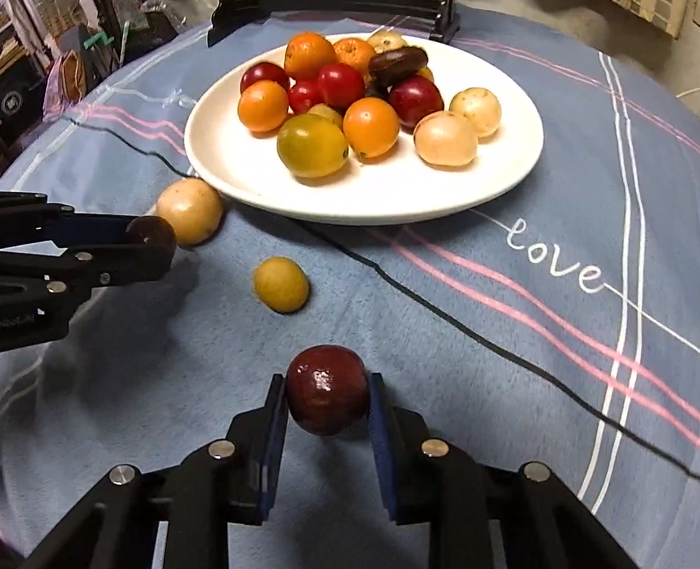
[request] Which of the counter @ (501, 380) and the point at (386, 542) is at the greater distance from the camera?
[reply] the counter @ (501, 380)
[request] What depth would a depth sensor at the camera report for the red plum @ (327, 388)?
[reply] 10 centimeters
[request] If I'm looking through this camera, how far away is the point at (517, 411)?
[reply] 13 centimeters
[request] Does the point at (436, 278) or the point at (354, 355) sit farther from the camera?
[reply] the point at (436, 278)
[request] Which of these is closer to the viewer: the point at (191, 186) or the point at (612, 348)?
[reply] the point at (612, 348)
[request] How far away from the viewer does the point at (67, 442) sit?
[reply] 13 centimeters
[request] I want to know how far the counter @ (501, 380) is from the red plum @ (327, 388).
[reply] 8 centimeters
